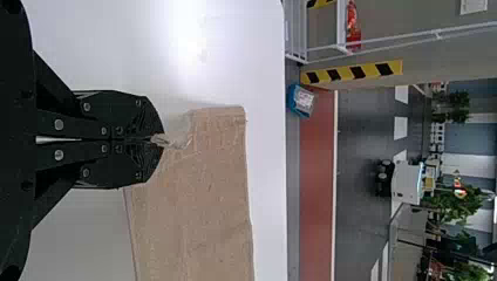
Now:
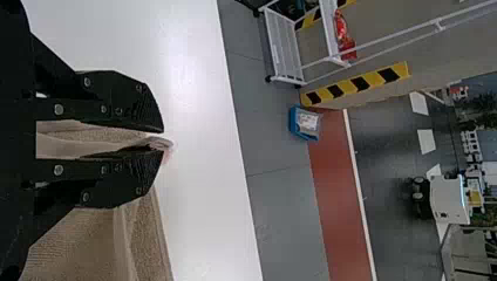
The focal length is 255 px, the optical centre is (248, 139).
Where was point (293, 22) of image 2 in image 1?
[306, 0]
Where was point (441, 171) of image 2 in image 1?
[406, 157]
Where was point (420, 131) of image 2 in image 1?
[397, 118]
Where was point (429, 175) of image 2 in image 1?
[396, 159]
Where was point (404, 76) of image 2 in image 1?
[397, 73]
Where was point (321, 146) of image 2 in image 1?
[311, 123]
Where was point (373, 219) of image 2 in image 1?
[341, 192]
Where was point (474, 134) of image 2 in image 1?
[442, 126]
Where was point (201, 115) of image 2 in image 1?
[267, 112]
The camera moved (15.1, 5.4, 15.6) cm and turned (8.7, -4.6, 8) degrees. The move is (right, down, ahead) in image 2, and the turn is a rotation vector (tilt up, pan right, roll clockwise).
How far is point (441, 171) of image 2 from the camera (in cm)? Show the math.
Match in image 1: (406, 157)
Lens distortion: small
Corrected for the turn = (406, 157) rotated by (-8.7, 4.6, -8) degrees = (443, 173)
Shift in x = 443 - 441 = 2 px, too small to triangulate
Depth: about 670.7 cm
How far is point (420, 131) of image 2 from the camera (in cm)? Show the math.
Match in image 1: (397, 118)
Lens distortion: small
Corrected for the turn = (397, 118) rotated by (-8.7, 4.6, -8) degrees = (423, 134)
Shift in x = 423 - 420 = 3 px, too small to triangulate
Depth: about 562.5 cm
